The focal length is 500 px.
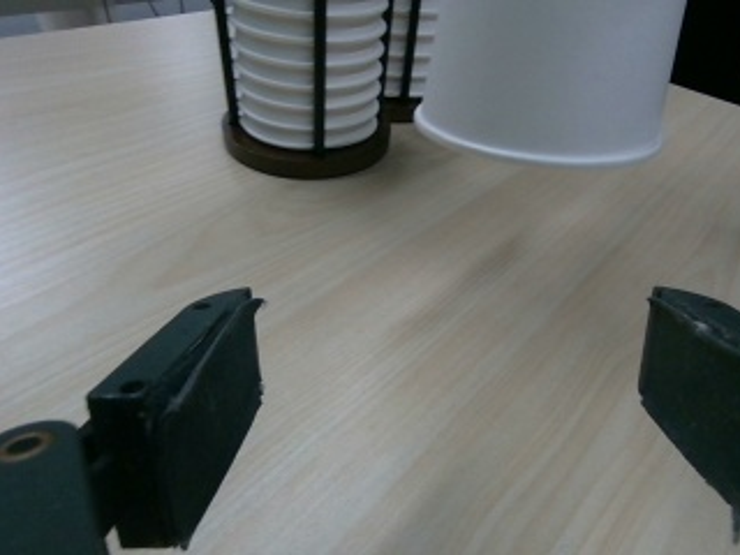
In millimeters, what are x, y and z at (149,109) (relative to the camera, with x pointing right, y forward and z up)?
(-145, 344, 111)

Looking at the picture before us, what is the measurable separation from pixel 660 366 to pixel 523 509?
0.09 m

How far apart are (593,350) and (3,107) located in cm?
37.5

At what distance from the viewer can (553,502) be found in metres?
0.16

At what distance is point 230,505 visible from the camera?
0.15 metres

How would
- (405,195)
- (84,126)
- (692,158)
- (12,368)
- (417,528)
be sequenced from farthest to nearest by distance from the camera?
(692,158) > (84,126) > (405,195) > (12,368) > (417,528)

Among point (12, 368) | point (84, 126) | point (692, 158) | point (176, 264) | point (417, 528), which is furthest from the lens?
point (692, 158)

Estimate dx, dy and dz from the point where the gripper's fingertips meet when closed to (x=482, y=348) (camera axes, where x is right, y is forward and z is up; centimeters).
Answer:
(2.7, 9.2, -2.1)

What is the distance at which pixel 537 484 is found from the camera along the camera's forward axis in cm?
16.1

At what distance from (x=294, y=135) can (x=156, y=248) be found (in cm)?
9.5

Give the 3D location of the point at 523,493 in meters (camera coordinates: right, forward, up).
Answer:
(0.050, 0.159, -0.070)

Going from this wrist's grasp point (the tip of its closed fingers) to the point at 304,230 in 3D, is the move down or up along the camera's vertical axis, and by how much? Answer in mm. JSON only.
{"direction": "up", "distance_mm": 32}

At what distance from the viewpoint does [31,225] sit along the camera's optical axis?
0.25 m

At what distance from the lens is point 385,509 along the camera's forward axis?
154mm

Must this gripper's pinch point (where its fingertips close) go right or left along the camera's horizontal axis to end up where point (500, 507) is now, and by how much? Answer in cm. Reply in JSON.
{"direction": "right", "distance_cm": 2.2}

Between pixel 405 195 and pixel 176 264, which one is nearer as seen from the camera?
pixel 176 264

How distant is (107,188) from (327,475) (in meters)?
0.20

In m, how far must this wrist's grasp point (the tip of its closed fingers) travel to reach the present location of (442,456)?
0.08

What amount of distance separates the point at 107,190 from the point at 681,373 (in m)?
0.28

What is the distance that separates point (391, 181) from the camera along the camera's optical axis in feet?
0.97

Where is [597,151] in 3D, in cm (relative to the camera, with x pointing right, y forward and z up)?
(7.9, 16.8, 4.4)

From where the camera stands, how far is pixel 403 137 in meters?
0.34

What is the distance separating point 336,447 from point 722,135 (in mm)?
405

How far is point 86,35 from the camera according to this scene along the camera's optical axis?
1.444 ft

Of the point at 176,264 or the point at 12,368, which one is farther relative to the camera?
the point at 176,264

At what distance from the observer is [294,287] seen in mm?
225

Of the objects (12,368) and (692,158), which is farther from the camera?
(692,158)
